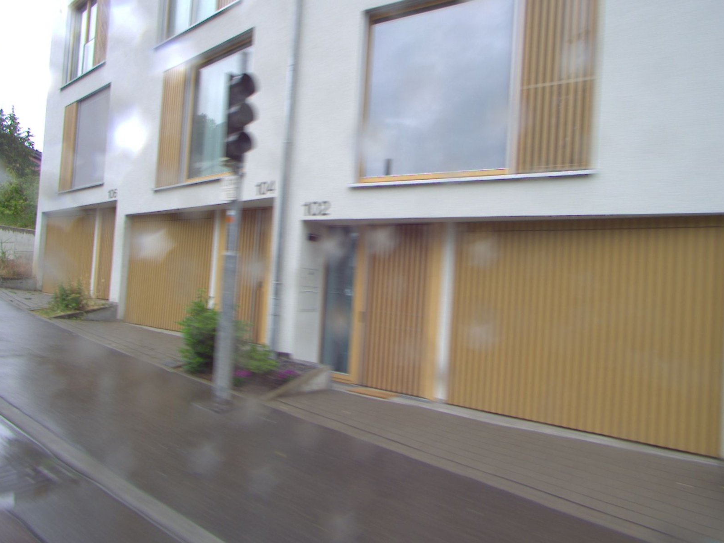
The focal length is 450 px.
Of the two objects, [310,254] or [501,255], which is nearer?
[501,255]

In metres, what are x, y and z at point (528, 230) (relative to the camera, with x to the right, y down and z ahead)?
(1.98, -0.47, 5.34)

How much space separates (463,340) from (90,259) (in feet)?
33.9

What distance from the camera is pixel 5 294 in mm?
11179

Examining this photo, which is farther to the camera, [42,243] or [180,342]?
[42,243]

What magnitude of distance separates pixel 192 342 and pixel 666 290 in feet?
23.1

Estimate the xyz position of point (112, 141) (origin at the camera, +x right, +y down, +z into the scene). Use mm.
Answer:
(-5913, -2966, 10636)

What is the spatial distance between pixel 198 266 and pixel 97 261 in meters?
4.68

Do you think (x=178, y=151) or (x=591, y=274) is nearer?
(x=591, y=274)

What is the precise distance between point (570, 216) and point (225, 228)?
5818 mm

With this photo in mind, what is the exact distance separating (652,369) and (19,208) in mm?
19144

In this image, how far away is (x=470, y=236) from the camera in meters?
5.70

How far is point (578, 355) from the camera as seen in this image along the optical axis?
494 cm

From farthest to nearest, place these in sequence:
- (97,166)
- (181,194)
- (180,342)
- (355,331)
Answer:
(97,166) > (181,194) > (180,342) > (355,331)

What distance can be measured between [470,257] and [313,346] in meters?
2.40

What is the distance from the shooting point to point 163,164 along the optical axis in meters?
8.94

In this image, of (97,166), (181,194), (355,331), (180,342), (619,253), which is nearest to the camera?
(619,253)

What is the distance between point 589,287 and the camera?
16.2 feet

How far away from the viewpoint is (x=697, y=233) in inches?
176

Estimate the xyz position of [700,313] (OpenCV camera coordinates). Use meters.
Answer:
(3.33, 0.40, 4.42)

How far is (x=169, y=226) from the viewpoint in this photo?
911cm

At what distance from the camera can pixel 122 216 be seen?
10.9 metres

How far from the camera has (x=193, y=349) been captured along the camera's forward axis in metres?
7.31
